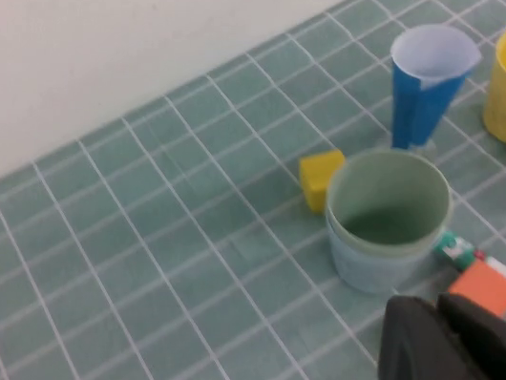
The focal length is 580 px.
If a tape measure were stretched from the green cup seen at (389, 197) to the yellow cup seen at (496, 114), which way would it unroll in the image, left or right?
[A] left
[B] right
B
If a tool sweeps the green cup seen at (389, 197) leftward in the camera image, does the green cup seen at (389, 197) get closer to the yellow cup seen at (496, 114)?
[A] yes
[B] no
B
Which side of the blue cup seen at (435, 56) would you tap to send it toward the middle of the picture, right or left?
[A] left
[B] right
B
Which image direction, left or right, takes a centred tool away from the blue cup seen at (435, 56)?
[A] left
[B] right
A
